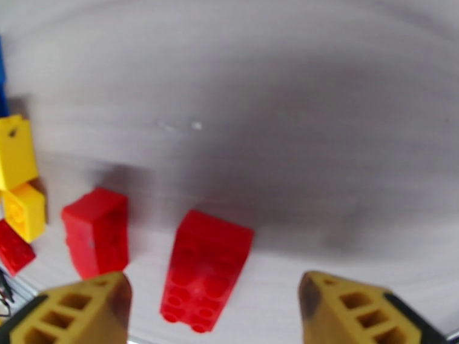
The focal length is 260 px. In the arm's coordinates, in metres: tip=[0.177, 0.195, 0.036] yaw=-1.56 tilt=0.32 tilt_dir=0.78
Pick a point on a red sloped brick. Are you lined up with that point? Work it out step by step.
Red sloped brick: pixel (204, 269)
Spot straight below the gripper: (227, 277)
Offset right in the picture ~ -0.010 m
Offset up in the picture ~ 0.002 m
Picture right, in the arm's axes = (cos(yaw), sin(yaw)) = (cos(-1.56), sin(-1.56)) = (0.011, -1.000)
Picture up, in the arm's axes = (-sin(yaw), cos(yaw)) = (1.000, 0.011)
Move = offset right * picture right + offset up * picture up = -0.010 * (0.011, -1.000) + 0.002 * (1.000, 0.011) = (0.002, 0.010) m
Target = tip + move = (0.177, 0.195) + (0.002, 0.010) = (0.179, 0.205) m
Distance to move = sqrt(0.002**2 + 0.010**2) = 0.010 m
Lined up (within 0.02 m)? 0.010 < 0.02, so yes
